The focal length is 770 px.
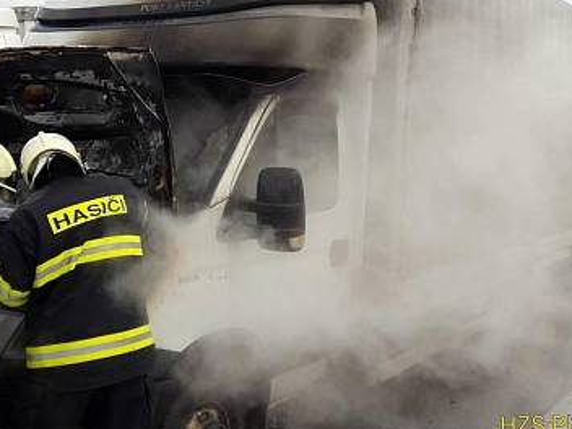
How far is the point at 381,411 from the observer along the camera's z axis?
205 inches

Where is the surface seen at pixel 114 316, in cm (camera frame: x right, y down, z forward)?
(-61, 36, 274)

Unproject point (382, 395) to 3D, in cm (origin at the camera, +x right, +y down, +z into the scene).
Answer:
(67, 126, 549)

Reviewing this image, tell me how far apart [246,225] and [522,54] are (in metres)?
3.73

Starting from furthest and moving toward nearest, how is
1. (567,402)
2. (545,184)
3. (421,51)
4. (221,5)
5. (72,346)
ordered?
(545,184), (567,402), (421,51), (221,5), (72,346)

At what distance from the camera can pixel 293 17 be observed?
12.2 ft

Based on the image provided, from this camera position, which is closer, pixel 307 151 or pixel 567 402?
pixel 307 151

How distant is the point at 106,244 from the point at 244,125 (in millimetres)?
1169

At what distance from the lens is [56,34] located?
170 inches

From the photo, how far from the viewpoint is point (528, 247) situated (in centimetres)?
675

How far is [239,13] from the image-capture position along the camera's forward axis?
3.70 meters

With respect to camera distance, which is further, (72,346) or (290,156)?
(290,156)

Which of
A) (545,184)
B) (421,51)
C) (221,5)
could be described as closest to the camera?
(221,5)

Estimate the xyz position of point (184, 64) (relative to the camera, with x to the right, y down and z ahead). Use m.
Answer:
(-0.50, -0.75, 3.81)

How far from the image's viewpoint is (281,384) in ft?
13.0

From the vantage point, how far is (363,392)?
5.24 meters

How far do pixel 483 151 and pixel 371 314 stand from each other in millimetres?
1754

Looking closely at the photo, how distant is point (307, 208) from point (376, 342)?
1133 millimetres

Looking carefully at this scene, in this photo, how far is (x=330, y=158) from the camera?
13.5ft

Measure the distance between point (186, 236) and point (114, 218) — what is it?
0.60m

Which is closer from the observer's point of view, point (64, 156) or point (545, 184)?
point (64, 156)

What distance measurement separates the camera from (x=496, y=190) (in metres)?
5.97

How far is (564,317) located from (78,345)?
6699 millimetres
